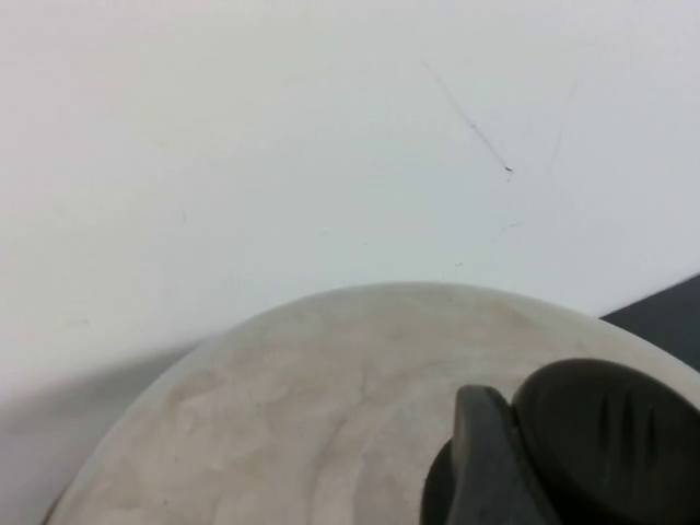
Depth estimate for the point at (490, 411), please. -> 10.0 cm.
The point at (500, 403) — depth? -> 10.4 cm.
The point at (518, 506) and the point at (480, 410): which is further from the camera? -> The point at (480, 410).
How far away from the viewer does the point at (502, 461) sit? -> 8.6 cm.
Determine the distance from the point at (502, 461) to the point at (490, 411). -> 1.5 cm.
